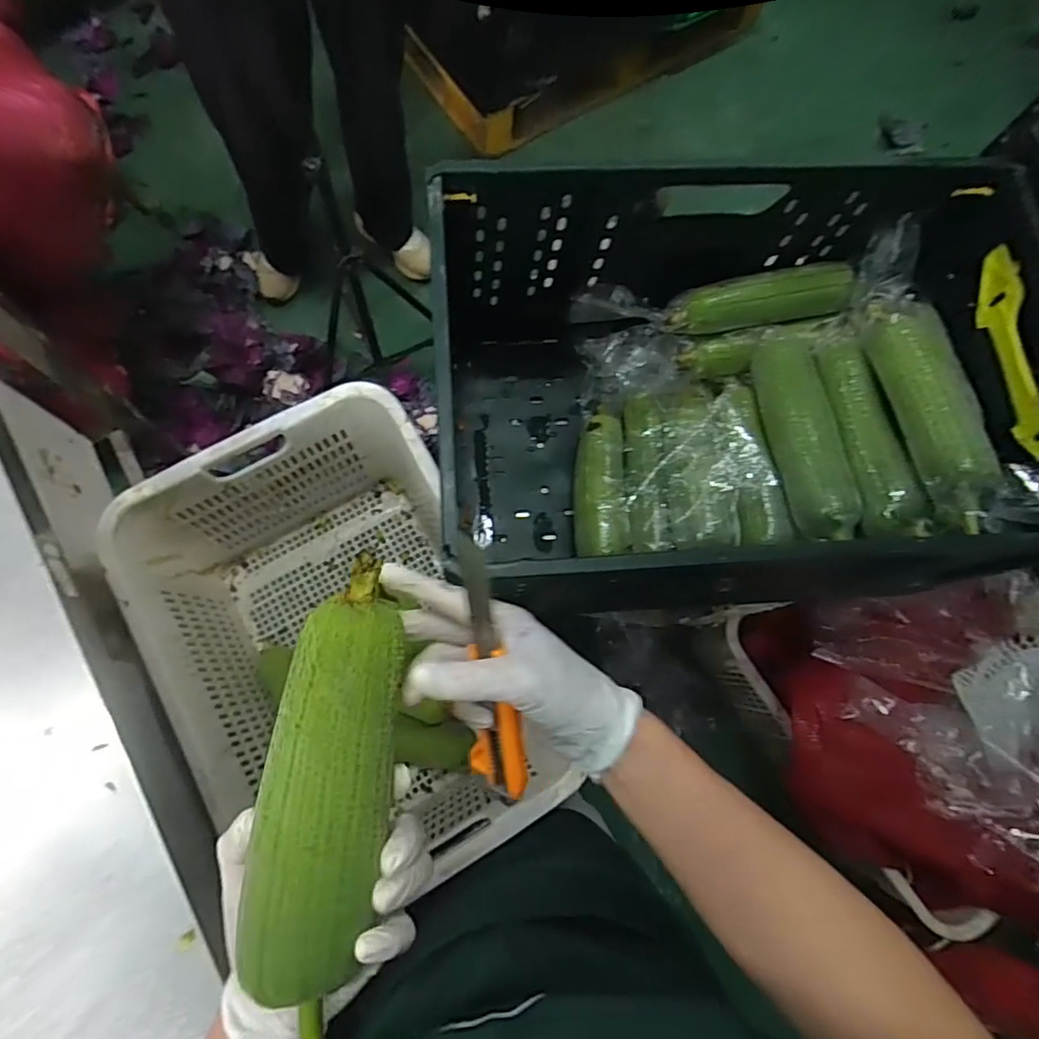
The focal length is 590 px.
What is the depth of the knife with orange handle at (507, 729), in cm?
34.0
